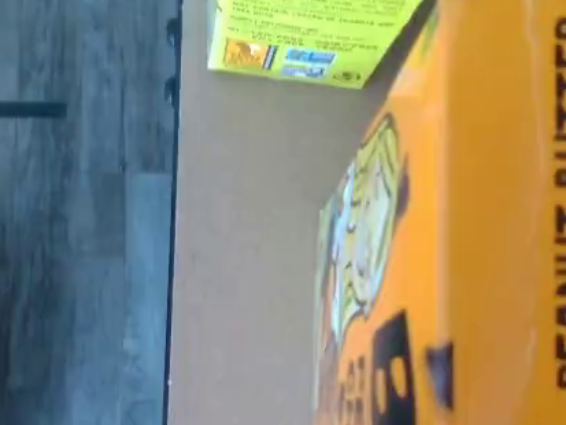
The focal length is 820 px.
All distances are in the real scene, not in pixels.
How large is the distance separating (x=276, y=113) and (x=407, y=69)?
0.13m

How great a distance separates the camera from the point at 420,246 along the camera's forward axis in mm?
108

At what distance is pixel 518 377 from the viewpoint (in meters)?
0.10

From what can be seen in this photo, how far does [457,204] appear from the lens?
0.10 metres

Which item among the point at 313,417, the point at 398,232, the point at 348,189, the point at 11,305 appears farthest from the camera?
the point at 11,305

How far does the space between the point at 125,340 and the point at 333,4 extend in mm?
778

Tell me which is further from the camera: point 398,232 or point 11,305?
point 11,305

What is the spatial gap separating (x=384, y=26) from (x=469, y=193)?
0.12 meters

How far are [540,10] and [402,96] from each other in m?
0.03

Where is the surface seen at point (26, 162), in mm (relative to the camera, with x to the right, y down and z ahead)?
(-294, -57, 971)

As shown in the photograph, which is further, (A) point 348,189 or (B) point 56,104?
(B) point 56,104

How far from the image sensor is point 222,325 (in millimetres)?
243

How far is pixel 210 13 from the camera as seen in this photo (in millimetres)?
240

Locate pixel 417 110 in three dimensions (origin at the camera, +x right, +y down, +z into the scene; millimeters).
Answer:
(18, -14, 112)

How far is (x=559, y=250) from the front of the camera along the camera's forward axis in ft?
0.33

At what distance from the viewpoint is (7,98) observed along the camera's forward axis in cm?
98.6

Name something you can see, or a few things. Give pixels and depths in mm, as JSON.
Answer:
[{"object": "tan shelf board", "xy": [245, 336], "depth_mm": 243}, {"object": "orange box", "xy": [546, 310], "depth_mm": 100}]

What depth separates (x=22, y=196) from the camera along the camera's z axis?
0.96 m
